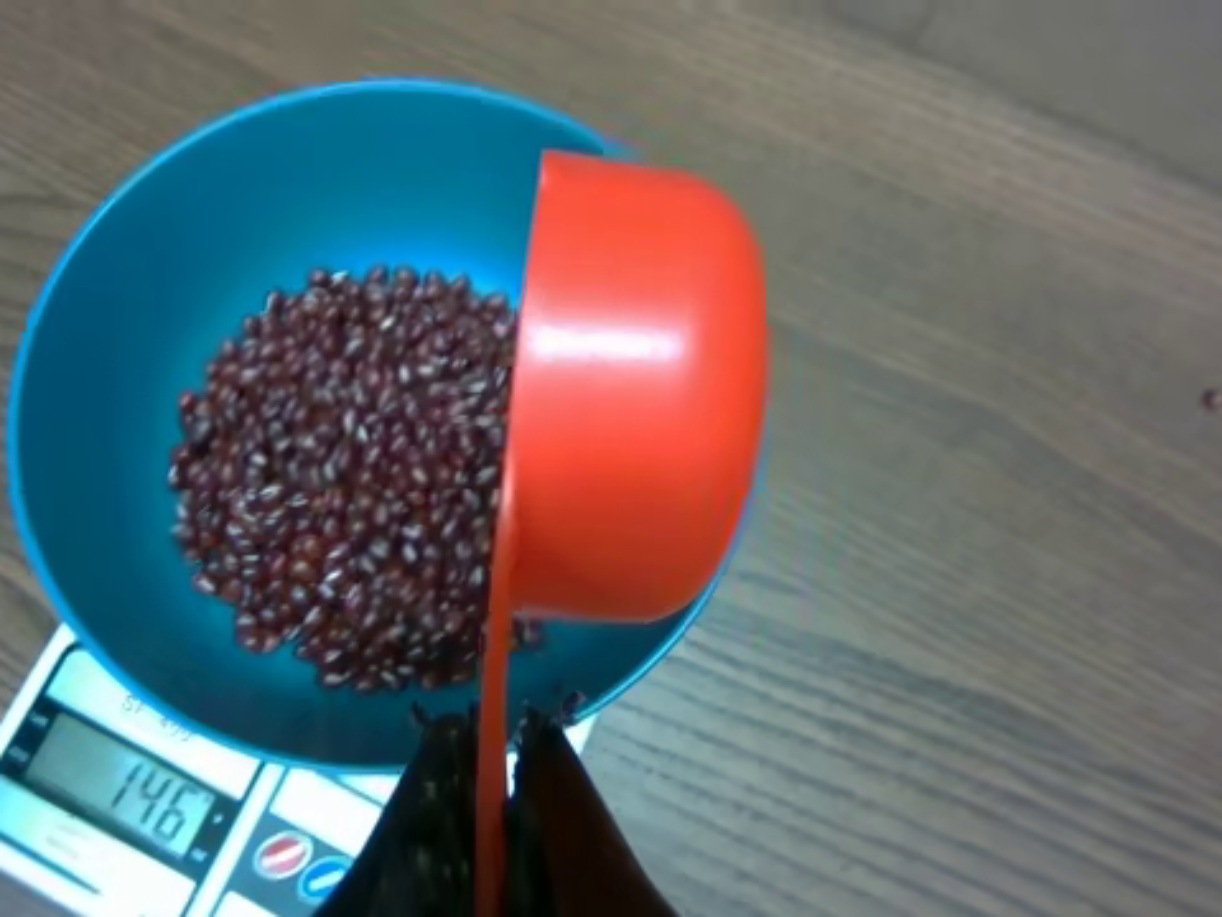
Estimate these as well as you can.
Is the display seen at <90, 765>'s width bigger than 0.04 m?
no

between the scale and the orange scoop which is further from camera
the scale

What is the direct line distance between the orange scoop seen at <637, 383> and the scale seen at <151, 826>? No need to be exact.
approximately 0.21 m

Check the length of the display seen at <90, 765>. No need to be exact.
approximately 0.05 m

